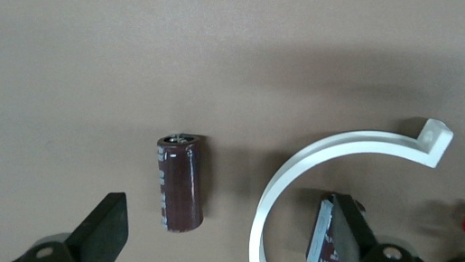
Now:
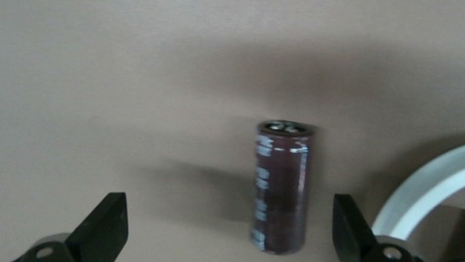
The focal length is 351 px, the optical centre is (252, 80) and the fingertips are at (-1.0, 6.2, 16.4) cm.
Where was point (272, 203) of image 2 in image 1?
[168, 195]
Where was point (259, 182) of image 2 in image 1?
[160, 180]
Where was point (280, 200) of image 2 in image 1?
[174, 192]
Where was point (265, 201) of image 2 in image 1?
[164, 194]
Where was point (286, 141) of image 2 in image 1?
[177, 149]
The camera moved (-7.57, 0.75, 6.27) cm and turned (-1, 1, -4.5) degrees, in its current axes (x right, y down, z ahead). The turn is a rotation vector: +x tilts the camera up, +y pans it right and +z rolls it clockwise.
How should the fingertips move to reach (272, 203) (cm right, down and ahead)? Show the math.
Same point in image 1: (168, 195)
Lens distortion: small
With the camera's turn undone = (168, 195) rotated by (1, -1, 4.5) degrees = (153, 182)
Parallax in x = 153 - 272 = -119 px
Pixels from centre = 153 - 252 = -99 px
Depth = (focal length * move right - pixels from centre * move ahead) / parallax = (351 * (-7.57) - (-99) * 6.27) / (-119) = (-2657.07 - (-620.73)) / (-119) = -2036.34 / (-119) = 17.1 cm
Right of the camera = (x - centre x) * depth / focal length = (272 - 252) * 17.1 / 351 = 1.0 cm
Down from the camera = (y - centre y) * depth / focal length = (203 - 80) * 17.1 / 351 = 6.0 cm
Offset = (right, down, depth) - fingertips = (1.0, 6.0, 17.1) - (-1.0, 6.2, 16.4) = (2.0, -0.2, 0.7) cm
Between the fingers? maybe
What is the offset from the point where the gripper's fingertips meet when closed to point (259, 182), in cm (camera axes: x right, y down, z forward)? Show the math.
Same point in image 1: (160, 180)
Lens distortion: small
With the camera's turn undone = (160, 180) rotated by (1, -1, 4.5) degrees = (147, 166)
Parallax in x = 147 - 259 = -112 px
Pixels from centre = 147 - 252 = -105 px
Depth = (focal length * move right - pixels from centre * move ahead) / parallax = (351 * (-7.57) - (-105) * 6.27) / (-112) = (-2657.07 - (-658.35)) / (-112) = -1998.72 / (-112) = 17.8 cm
Right of the camera = (x - centre x) * depth / focal length = (259 - 252) * 17.8 / 351 = 0.4 cm
Down from the camera = (y - centre y) * depth / focal length = (182 - 80) * 17.8 / 351 = 5.2 cm
Offset = (right, down, depth) - fingertips = (0.4, 5.2, 17.8) - (-1.0, 6.2, 16.4) = (1.4, -1.0, 1.4) cm
Between the fingers? no
